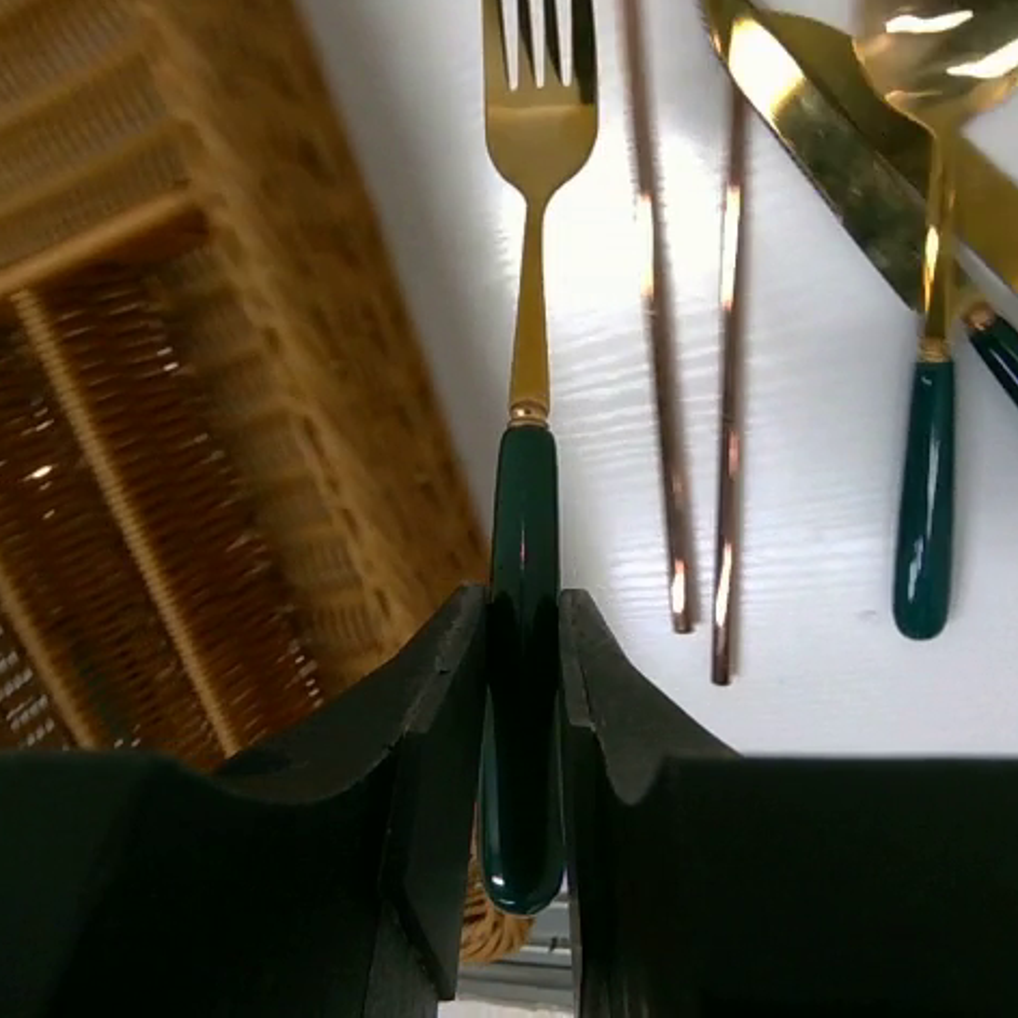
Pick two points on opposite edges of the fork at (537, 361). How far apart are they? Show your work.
Real size ≈ 15.7 cm
Edges: (536, 911), (539, 24)
Size in the image = √((539 − 536)² + (911 − 24)²) = 887 px
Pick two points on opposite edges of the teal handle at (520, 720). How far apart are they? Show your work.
Real size ≈ 8.1 cm
Edges: (520, 425), (520, 913)
Size in the image = 913 − 425 = 488 px
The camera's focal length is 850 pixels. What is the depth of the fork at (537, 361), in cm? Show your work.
Depth = focal length × real size / size in the image = 850 × 15.7 / 887 = 15.0 cm
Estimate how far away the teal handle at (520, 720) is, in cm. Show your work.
Depth = focal length × real size / size in the image = 850 × 8.1 / 488 = 14.1 cm
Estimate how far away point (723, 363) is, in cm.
24.3
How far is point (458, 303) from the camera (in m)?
0.269
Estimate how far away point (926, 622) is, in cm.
24.4
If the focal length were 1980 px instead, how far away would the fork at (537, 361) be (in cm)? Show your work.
Depth = focal length × real size / size in the image = 1980 × 15.7 / 887 = 35.0 cm
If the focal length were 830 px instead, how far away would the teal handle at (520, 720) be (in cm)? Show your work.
Depth = focal length × real size / size in the image = 830 × 8.1 / 488 = 13.8 cm
